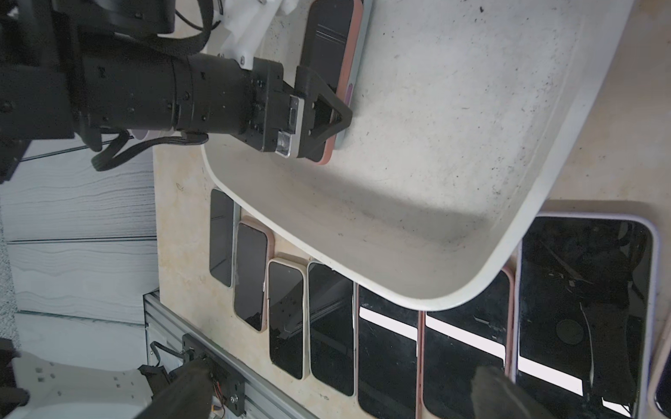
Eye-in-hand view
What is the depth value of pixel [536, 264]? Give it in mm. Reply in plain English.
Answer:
From the lens, pixel [536, 264] is about 215 mm away.
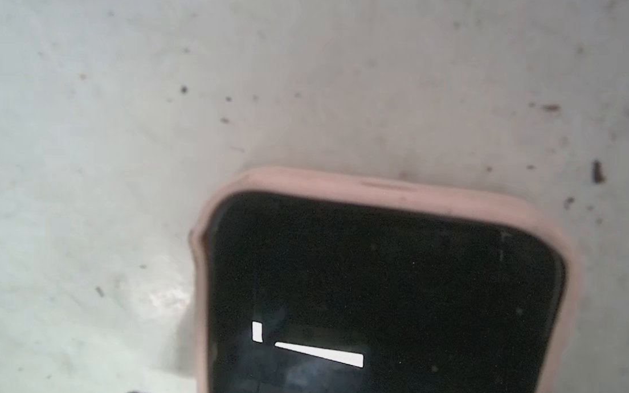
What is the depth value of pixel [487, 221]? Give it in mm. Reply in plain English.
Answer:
From the lens, pixel [487, 221] is about 73 mm away.
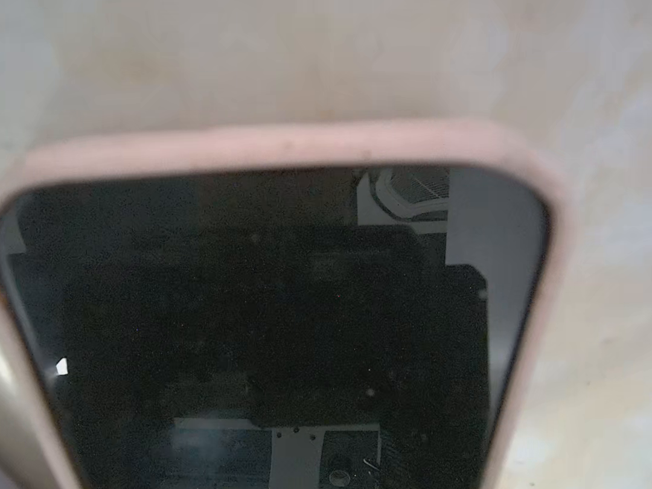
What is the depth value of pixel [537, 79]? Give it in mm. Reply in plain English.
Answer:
From the lens, pixel [537, 79] is about 62 mm away.
